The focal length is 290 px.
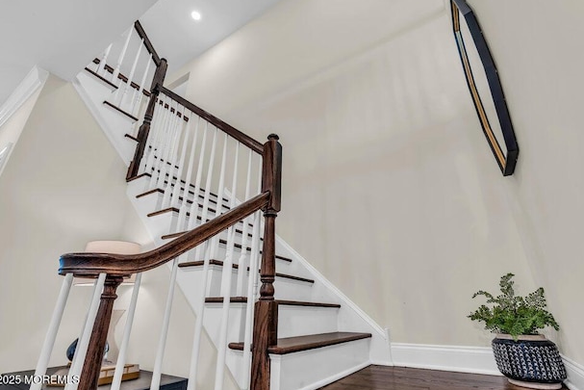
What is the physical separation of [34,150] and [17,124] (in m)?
0.35

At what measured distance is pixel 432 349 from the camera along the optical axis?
71.1 inches

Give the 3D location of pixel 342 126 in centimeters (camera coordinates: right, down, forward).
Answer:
(48, -65, 277)

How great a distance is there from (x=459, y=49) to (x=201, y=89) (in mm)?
3726

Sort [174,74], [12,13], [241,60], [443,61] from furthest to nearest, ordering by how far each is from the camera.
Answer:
[174,74], [241,60], [443,61], [12,13]

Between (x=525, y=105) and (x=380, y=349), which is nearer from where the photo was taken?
(x=525, y=105)

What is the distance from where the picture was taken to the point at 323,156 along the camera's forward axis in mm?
2779

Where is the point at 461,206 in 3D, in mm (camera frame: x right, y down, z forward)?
(1135, 76, 1955)

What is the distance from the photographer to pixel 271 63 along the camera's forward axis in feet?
12.2

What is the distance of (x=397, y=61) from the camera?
8.62 feet

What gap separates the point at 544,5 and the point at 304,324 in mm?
1857

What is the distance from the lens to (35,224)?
2.04 metres

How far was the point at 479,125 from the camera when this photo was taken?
6.60ft

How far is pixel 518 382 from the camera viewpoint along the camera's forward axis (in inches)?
53.4

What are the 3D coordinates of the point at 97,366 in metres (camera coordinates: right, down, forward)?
(-0.52, 0.46, 0.79)

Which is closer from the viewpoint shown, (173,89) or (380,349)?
(380,349)

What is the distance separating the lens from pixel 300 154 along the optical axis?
2957 mm

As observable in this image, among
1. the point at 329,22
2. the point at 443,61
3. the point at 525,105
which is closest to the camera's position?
the point at 525,105

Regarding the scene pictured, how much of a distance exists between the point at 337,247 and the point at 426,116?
49.8 inches

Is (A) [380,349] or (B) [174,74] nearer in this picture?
(A) [380,349]

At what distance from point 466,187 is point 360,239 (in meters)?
0.82

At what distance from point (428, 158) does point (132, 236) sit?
2.41 metres

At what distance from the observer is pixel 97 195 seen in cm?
244
